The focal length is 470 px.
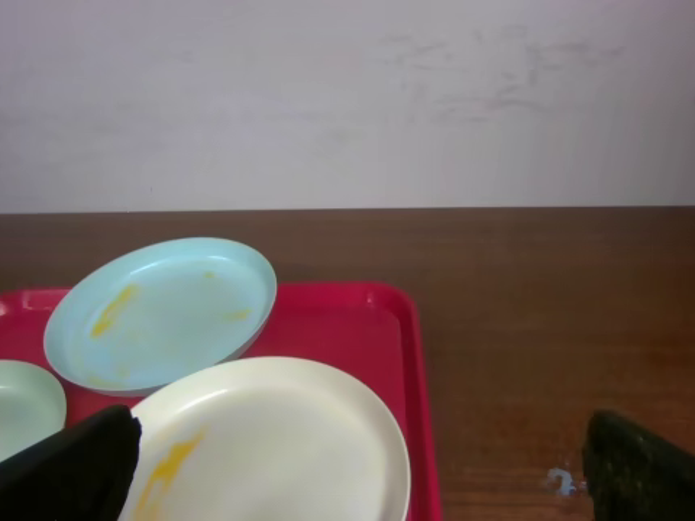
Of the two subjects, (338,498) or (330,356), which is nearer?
(338,498)

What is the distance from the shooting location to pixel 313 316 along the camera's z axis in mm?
419

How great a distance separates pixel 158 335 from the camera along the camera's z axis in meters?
0.394

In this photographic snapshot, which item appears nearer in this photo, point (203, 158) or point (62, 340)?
point (62, 340)

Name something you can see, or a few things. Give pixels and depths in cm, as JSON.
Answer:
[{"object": "pale wall", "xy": [362, 100], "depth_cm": 55.9}, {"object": "cream plate", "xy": [274, 433], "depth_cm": 30.1}]

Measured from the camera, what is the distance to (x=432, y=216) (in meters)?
0.594

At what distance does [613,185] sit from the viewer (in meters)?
0.574

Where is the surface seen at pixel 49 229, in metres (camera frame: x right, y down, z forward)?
(-0.399, -0.042, 0.634)

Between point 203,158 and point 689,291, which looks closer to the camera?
point 689,291

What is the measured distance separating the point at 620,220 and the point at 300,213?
0.395 meters

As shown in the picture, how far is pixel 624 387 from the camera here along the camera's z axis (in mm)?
323

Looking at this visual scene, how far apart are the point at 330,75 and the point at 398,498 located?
459mm

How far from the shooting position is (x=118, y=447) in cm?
9.0

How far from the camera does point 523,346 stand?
0.368 metres

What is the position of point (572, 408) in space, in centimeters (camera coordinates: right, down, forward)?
(15.1, 10.0, 31.1)

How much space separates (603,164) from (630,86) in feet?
0.301

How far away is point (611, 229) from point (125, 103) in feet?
1.999

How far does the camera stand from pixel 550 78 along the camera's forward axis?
52.2 centimetres
